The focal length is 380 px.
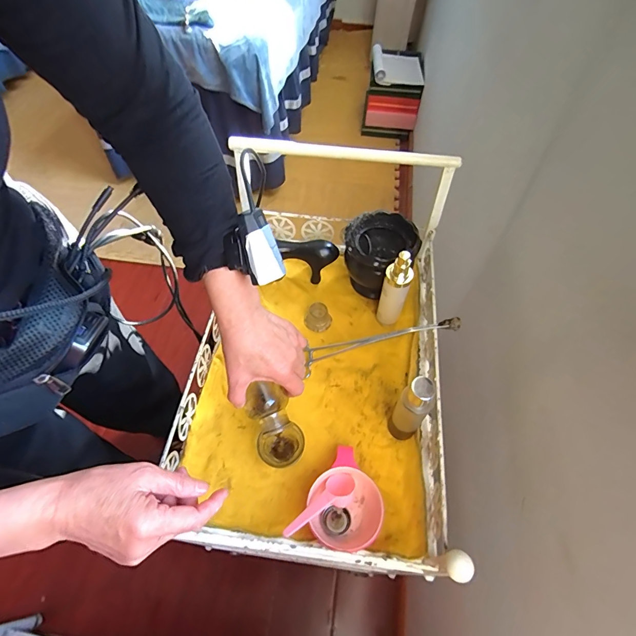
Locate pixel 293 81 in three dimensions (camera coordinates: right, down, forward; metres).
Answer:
(-0.099, -0.965, 1.541)

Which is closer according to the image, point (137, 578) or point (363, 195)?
point (137, 578)

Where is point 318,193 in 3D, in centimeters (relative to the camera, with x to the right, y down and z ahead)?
(0.3, -56.0, 169.1)

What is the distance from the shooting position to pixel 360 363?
1.881 feet

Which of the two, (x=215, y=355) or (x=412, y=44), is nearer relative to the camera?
(x=215, y=355)

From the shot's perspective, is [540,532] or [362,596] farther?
[362,596]

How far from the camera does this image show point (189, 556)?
1111 mm

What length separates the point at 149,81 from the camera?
28.7cm

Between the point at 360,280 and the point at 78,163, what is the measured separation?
1.541 m

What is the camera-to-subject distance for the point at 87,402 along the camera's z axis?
782mm

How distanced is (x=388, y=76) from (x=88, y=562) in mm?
1999

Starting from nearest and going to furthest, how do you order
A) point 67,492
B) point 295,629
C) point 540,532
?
point 67,492, point 540,532, point 295,629

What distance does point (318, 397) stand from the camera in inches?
21.50

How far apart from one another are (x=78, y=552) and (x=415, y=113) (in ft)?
6.668

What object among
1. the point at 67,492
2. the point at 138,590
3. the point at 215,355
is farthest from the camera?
the point at 138,590

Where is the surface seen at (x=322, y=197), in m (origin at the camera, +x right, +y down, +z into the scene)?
(0.022, -0.543, 1.694)

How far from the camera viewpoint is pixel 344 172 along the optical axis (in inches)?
65.10

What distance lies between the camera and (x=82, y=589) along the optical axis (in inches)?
37.45

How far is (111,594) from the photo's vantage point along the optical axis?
3.165 ft

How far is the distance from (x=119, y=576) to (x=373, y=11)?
253.1cm

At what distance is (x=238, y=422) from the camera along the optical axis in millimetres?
523

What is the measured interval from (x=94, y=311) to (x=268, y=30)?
4.681ft

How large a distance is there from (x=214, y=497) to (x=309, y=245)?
0.392 m
